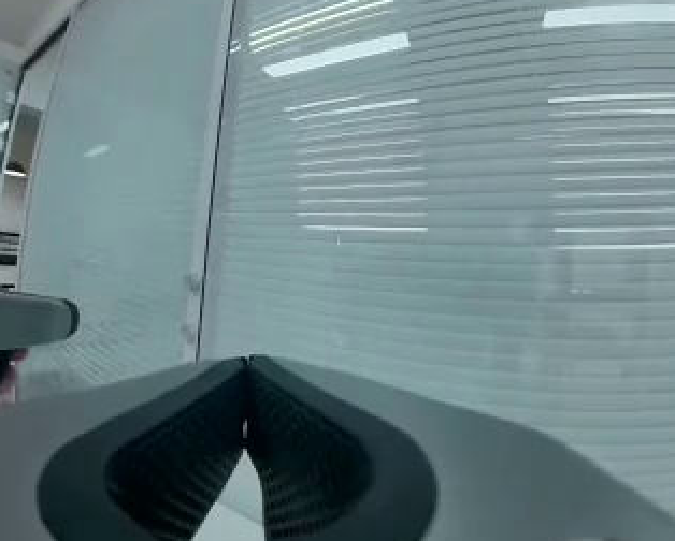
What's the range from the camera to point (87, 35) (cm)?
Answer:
Maybe 92.4 cm.
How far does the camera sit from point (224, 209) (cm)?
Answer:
Around 57.3 cm.
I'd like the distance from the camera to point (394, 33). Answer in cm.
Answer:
It's 45.6 cm away.
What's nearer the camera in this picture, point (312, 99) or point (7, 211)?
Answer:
Point (312, 99) is closer to the camera.
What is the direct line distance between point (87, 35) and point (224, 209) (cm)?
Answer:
It comes to 132.6 cm.
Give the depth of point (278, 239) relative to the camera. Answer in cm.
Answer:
53.3 cm.
